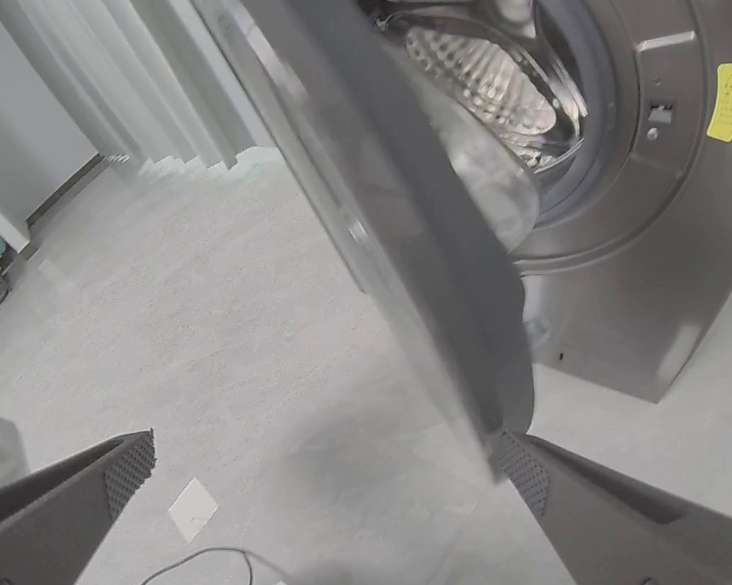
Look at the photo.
farther item, point <28, 378> vs point <515, 556>: point <28, 378>
point <645, 292> z distance from camera: 0.336 m
farthest of point <11, 391> and point <36, 141>: point <36, 141>
proximity winner point <226, 161> vs point <253, 460>: point <253, 460>
point <28, 378> distance from point <36, 141>: 2.226 m
